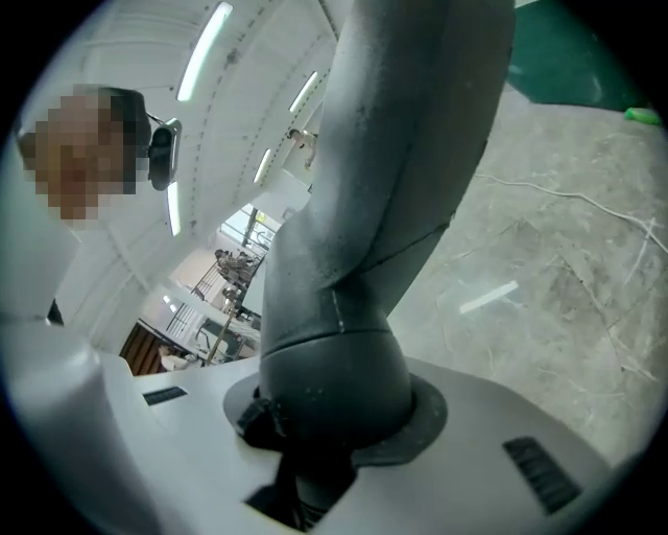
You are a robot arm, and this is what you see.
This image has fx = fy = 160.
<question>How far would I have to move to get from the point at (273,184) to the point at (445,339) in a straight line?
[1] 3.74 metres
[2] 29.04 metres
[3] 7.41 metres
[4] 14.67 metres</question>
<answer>[3] 7.41 metres</answer>
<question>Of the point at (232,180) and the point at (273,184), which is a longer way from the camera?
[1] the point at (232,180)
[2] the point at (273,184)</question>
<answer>[2] the point at (273,184)</answer>
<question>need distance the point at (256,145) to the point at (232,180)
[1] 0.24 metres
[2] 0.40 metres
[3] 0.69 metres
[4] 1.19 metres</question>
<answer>[4] 1.19 metres</answer>
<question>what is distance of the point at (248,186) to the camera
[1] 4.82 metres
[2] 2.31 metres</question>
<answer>[1] 4.82 metres</answer>
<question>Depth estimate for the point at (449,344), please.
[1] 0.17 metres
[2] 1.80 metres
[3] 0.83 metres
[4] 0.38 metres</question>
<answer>[4] 0.38 metres</answer>
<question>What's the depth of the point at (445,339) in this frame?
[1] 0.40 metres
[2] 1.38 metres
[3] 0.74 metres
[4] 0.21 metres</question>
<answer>[1] 0.40 metres</answer>
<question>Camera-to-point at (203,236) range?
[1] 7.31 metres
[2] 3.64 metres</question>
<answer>[2] 3.64 metres</answer>
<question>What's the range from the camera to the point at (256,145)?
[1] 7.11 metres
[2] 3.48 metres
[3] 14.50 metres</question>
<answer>[2] 3.48 metres</answer>
